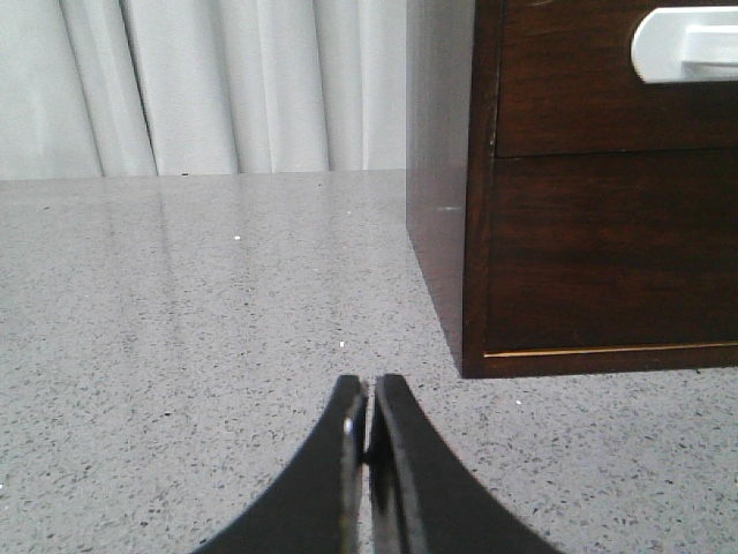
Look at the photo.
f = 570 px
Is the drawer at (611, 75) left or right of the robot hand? right
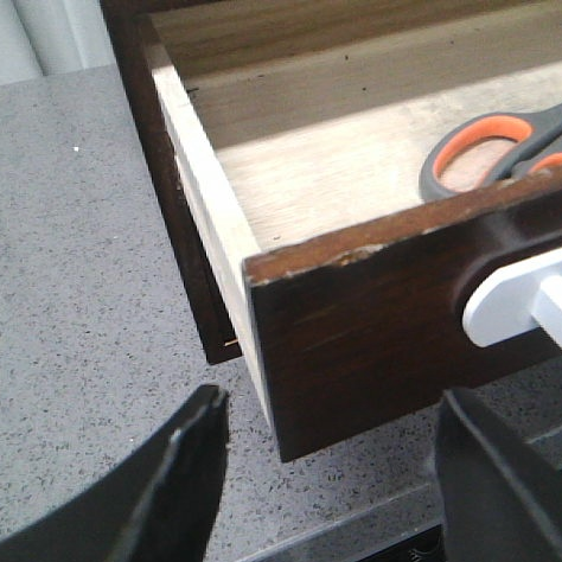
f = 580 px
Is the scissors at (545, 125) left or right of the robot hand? right
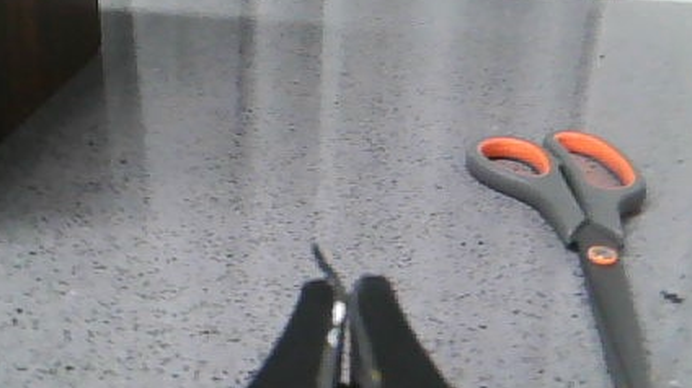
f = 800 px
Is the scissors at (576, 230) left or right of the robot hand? right
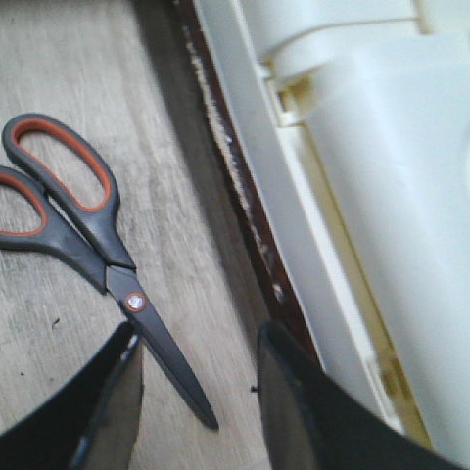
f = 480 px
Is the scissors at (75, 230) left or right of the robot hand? left
